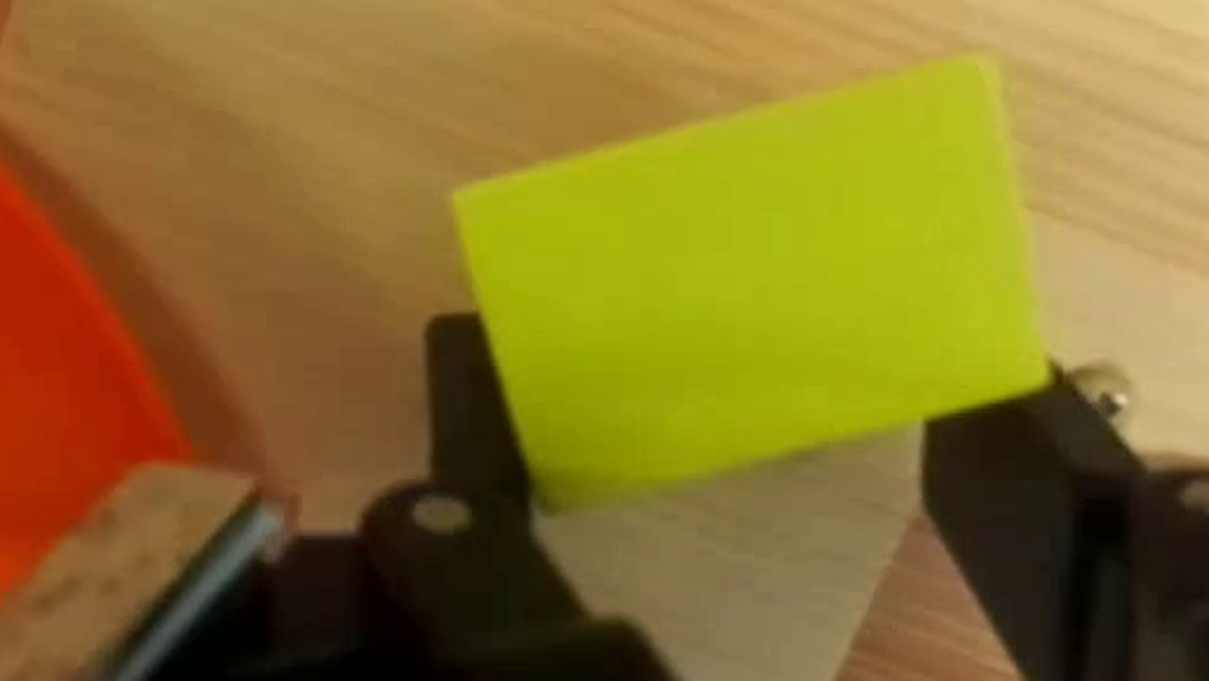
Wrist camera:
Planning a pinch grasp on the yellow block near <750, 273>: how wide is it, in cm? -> 2.8 cm
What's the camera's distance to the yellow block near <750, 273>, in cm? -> The camera is 14.4 cm from the yellow block near <750, 273>.
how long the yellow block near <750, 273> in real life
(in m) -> It measures roughly 0.045 m.
